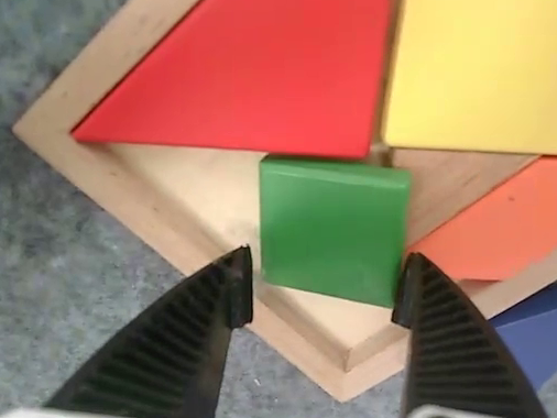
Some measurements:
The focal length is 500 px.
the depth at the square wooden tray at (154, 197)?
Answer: Around 12.7 cm
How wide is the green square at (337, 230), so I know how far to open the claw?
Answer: Around 3.5 cm
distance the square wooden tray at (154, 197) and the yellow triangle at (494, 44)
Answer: Around 8.6 cm
